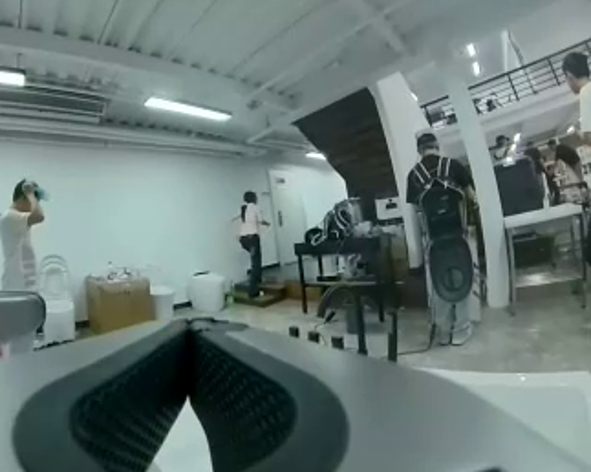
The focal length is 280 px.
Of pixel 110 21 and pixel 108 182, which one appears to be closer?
pixel 110 21

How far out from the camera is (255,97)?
2.942 m

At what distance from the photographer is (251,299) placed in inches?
155.71

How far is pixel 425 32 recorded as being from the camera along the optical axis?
2.604 metres

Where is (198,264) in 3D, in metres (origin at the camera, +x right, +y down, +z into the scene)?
(-1.455, 0.473, 4.113)

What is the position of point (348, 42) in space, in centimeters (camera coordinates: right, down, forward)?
(71.3, -200.9, 267.3)

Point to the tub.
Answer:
(515, 405)

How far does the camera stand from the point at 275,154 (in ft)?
18.977

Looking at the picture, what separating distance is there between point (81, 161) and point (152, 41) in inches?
76.66

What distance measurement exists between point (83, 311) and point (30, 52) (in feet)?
9.847

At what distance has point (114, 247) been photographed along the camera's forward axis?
306.4 centimetres

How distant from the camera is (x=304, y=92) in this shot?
3.588 m

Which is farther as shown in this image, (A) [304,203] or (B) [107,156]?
(A) [304,203]

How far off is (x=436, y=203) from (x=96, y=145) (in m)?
3.832

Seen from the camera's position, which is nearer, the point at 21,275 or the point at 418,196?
the point at 21,275

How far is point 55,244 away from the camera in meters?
2.457

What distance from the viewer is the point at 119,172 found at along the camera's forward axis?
10.278ft

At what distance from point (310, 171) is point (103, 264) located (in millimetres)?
5051
